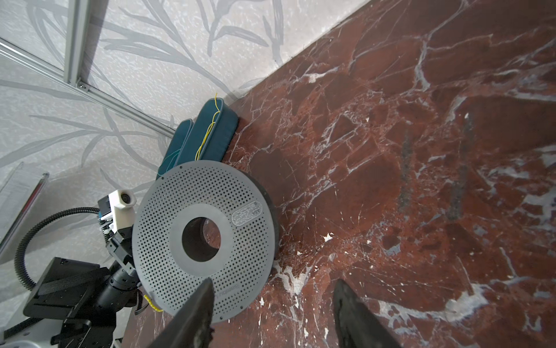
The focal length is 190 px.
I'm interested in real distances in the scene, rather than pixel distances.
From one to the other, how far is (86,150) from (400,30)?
3.051ft

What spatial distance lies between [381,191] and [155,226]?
0.291 meters

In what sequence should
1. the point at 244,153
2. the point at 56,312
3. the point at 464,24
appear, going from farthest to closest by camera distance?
the point at 244,153 → the point at 56,312 → the point at 464,24

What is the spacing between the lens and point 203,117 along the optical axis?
622 mm

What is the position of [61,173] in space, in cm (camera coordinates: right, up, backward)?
(-67.3, 0.7, -63.0)

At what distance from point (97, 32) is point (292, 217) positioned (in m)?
0.680

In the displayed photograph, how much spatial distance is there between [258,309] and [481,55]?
0.409 m

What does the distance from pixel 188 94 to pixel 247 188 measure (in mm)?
593

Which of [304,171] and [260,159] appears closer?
[304,171]

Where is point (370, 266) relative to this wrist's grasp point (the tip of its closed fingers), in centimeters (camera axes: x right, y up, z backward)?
(11.2, -4.4, -12.3)

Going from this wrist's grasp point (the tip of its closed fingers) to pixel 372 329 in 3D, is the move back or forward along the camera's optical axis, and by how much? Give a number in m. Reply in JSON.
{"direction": "back", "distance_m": 0.031}

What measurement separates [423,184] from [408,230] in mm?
49

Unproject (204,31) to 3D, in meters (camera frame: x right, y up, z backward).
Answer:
(-0.167, 0.337, -0.489)

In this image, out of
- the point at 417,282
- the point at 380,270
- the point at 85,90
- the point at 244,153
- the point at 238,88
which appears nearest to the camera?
the point at 417,282

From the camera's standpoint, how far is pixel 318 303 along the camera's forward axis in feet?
0.795

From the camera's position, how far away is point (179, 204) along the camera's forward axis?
0.251 m

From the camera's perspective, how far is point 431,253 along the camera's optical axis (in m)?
0.187

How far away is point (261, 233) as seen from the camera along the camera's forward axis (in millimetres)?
222

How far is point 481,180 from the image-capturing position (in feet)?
0.591

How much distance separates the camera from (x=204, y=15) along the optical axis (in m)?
0.457

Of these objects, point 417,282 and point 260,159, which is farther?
point 260,159

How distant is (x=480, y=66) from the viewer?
0.689ft

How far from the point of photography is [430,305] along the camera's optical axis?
0.577 ft

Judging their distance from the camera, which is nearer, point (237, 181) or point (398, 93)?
point (237, 181)

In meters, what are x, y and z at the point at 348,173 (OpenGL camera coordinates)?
(0.108, 0.002, -0.273)

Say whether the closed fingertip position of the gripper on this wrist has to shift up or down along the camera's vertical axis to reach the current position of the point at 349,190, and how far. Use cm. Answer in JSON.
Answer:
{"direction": "up", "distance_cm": 3.1}

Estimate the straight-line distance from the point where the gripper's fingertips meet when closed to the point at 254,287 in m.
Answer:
0.140
